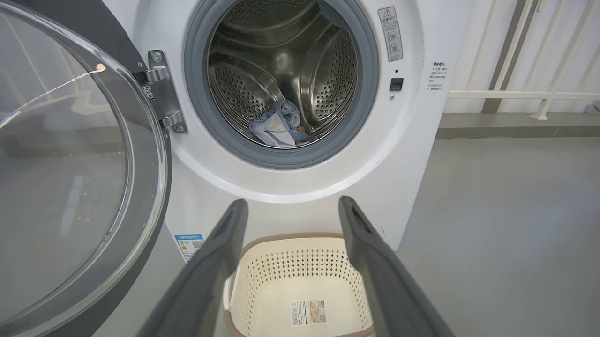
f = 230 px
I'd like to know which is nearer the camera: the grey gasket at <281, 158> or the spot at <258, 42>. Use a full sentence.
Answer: Of the grey gasket at <281, 158> and the spot at <258, 42>, nearest the camera position is the grey gasket at <281, 158>.
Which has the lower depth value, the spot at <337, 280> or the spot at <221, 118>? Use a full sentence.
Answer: For the spot at <337, 280> versus the spot at <221, 118>, closer to the camera is the spot at <221, 118>.
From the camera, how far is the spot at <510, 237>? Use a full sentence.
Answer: The range from the camera to the spot at <510, 237> is 628 millimeters.
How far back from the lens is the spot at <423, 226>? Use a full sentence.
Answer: From the viewpoint of this photo, the spot at <423, 226> is 682 millimeters away.
